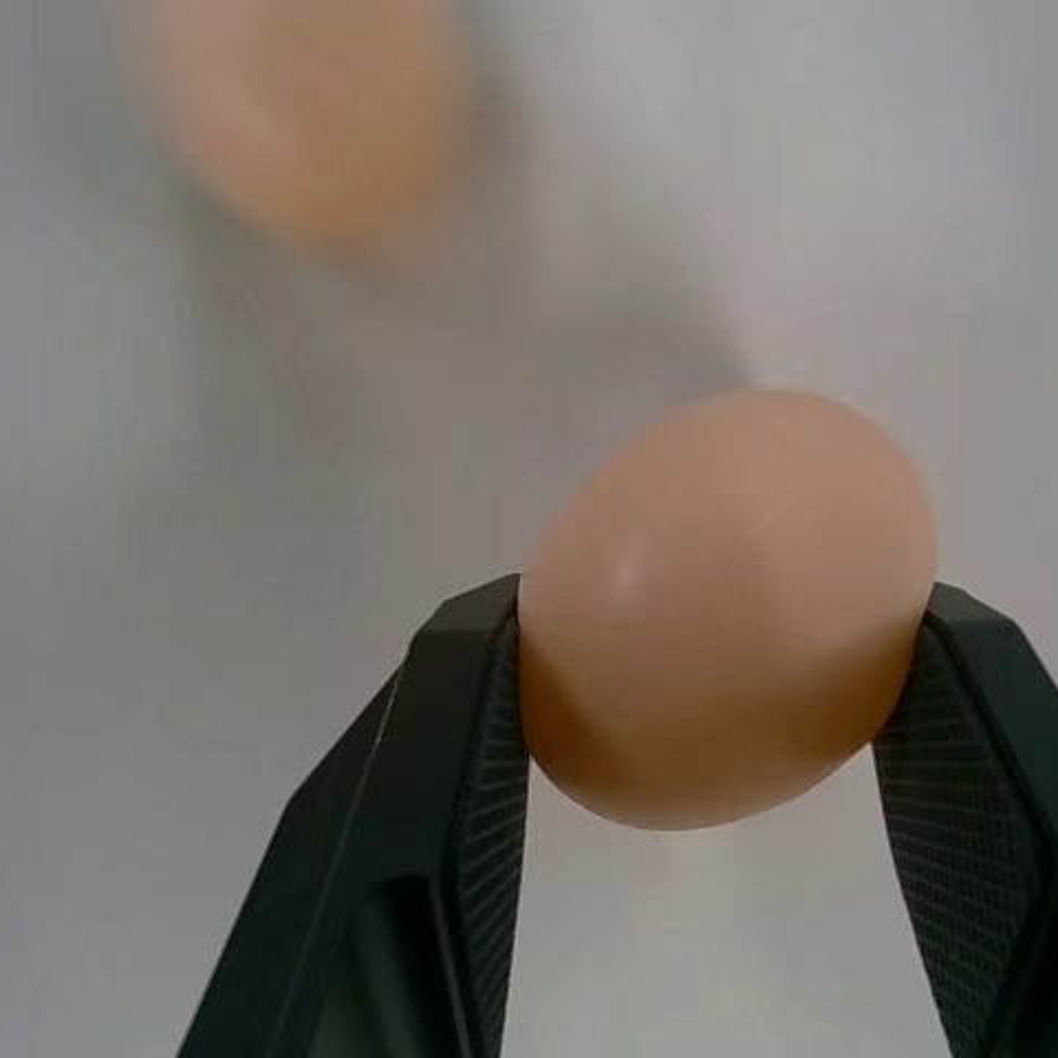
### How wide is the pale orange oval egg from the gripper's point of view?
Approx. 1.5 in.

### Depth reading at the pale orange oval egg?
Approx. 2.9 in.

